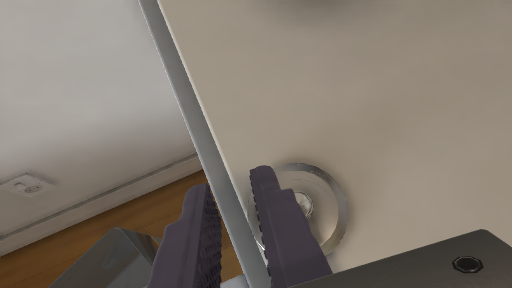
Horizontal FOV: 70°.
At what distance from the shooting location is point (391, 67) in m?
0.282

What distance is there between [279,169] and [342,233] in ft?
0.195

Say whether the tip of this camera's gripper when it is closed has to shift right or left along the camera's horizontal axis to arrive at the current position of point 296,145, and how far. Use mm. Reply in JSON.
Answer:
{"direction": "right", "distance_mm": 40}

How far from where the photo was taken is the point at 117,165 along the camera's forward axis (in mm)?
982

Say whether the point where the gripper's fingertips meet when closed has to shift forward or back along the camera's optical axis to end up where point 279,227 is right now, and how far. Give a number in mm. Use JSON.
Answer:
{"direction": "back", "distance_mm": 67}

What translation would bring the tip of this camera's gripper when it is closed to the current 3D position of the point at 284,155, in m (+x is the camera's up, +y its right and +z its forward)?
(0.018, 0.031, 0.083)

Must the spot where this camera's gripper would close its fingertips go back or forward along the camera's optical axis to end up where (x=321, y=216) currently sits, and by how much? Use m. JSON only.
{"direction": "forward", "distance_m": 0.059}

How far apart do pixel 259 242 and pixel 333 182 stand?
2.52 inches

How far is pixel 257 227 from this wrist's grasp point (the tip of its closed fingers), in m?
0.069

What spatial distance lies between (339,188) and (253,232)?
6.5 cm

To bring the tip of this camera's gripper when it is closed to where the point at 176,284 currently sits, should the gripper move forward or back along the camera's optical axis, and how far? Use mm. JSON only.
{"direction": "back", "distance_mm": 81}

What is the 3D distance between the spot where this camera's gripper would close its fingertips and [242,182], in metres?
0.079

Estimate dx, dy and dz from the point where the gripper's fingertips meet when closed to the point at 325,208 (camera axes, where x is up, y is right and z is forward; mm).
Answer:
(-16, 56, 60)

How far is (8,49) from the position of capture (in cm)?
52.2

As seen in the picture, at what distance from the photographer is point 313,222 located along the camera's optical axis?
0.241m

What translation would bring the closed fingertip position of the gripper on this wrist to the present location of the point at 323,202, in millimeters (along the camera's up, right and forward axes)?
(-12, 55, 62)

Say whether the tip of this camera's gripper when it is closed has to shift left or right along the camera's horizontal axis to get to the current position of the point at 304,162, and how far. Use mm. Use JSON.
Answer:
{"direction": "right", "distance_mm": 45}

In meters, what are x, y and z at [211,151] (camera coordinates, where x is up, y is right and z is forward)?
(-0.007, -0.040, 0.328)

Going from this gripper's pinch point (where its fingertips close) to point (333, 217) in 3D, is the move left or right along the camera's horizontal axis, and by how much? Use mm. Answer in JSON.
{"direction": "right", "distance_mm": 61}

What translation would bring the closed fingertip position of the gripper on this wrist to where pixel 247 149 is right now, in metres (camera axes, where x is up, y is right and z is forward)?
(0.022, 0.004, 0.087)
